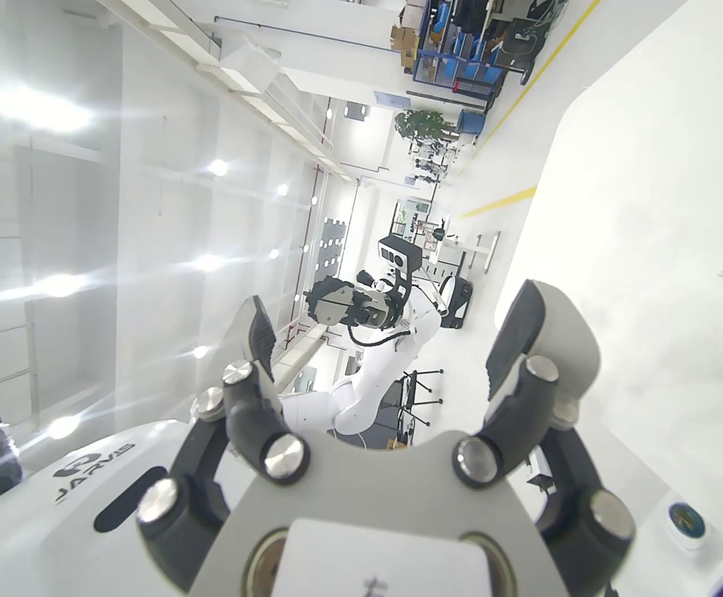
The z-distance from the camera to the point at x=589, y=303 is 0.4 m.
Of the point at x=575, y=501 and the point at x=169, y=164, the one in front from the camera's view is the point at x=575, y=501.
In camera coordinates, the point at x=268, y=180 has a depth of 6.2 m.
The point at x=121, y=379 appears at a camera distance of 3.9 m.
